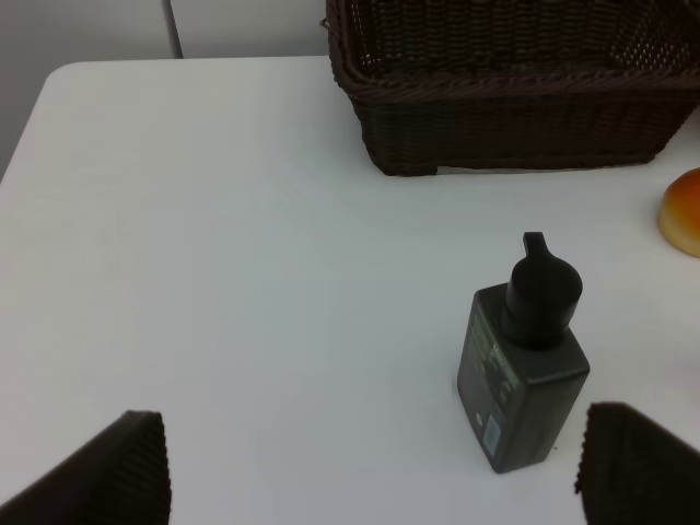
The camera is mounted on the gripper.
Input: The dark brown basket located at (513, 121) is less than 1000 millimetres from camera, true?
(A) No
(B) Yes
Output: B
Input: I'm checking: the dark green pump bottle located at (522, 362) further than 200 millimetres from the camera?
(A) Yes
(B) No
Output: A
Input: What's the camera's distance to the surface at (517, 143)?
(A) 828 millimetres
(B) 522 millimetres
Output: B
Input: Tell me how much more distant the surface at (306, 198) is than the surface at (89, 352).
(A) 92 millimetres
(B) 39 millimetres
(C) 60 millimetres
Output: A
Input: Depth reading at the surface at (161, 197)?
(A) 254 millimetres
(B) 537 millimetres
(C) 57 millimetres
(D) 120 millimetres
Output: B
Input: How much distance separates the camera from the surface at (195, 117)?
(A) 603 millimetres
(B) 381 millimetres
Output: A
